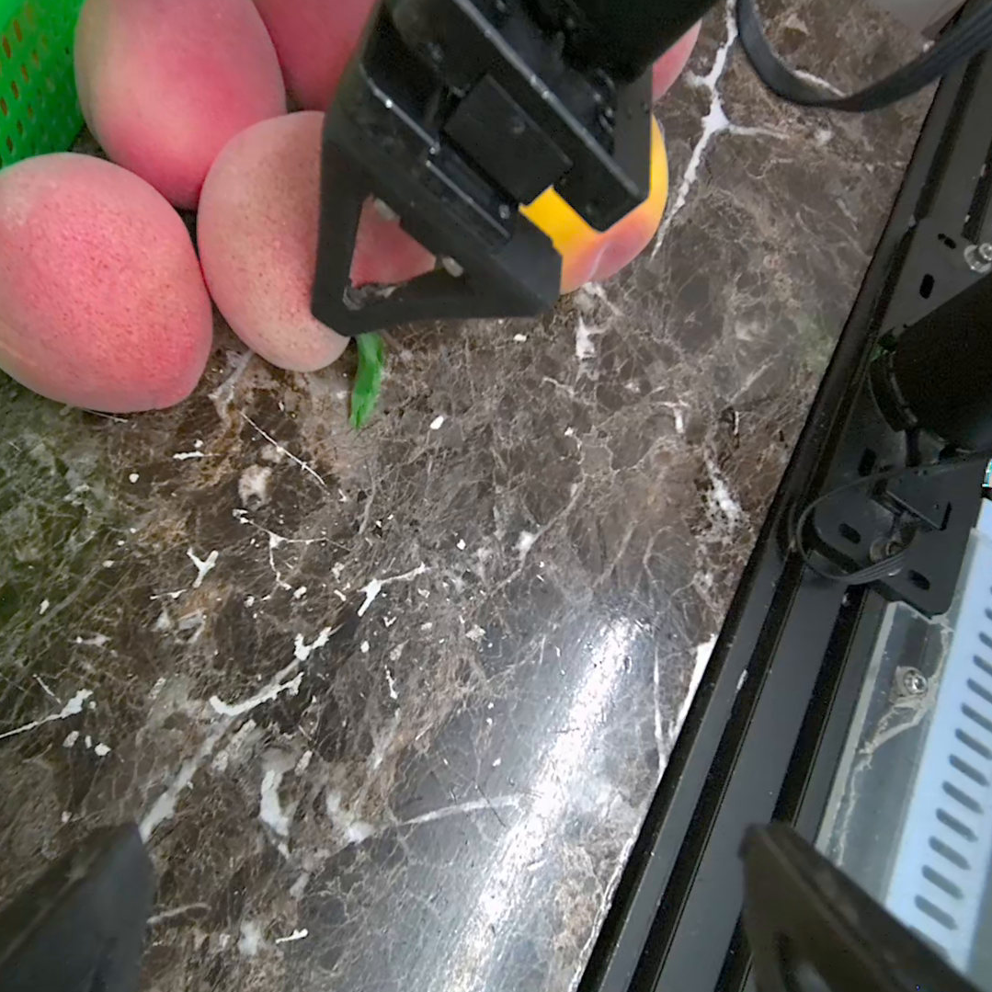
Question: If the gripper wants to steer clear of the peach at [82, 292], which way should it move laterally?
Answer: right

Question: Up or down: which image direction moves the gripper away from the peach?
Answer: down

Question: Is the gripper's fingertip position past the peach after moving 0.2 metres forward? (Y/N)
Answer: Y

